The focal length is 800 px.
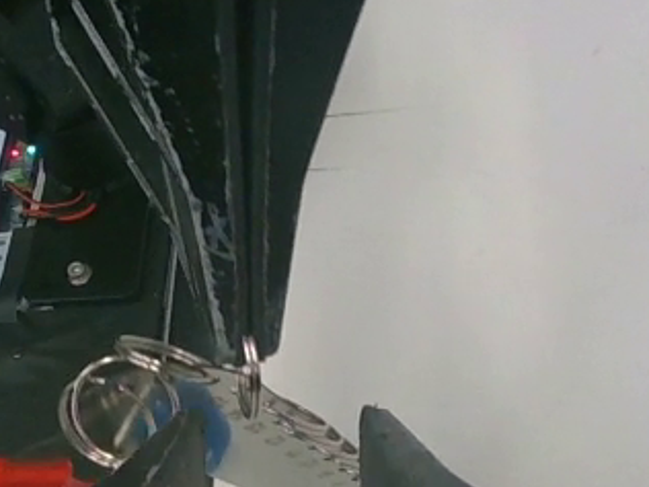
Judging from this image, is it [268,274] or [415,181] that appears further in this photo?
[415,181]

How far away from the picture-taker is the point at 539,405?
38.6 cm

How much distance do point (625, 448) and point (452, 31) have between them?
284 millimetres

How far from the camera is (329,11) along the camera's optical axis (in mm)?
124

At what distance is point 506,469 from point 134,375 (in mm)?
251

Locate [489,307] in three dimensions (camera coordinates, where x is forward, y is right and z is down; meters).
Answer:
(0.418, 0.085, 0.034)

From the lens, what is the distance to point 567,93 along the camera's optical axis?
49.0 cm

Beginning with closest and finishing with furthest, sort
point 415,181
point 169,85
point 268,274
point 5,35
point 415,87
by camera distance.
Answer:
point 169,85 < point 268,274 < point 5,35 < point 415,181 < point 415,87

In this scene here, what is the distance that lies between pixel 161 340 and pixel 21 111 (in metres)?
0.134

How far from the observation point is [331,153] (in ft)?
1.597

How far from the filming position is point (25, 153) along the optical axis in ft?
1.715

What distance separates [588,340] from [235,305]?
11.63 inches

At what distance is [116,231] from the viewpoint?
1.504 ft

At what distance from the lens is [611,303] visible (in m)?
0.411

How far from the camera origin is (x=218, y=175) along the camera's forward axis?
13.3 cm

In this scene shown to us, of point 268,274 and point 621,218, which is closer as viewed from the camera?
point 268,274

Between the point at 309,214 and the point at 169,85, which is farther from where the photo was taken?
the point at 309,214

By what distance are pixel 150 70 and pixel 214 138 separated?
14mm

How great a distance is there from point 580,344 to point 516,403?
1.80 inches

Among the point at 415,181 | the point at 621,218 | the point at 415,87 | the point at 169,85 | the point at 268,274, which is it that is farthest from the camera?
the point at 415,87

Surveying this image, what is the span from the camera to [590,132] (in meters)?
0.472

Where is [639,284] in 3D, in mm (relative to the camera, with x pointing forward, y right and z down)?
(416, 161, 22)

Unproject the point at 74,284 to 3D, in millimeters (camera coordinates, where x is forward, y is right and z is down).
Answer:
(441, -139, 23)
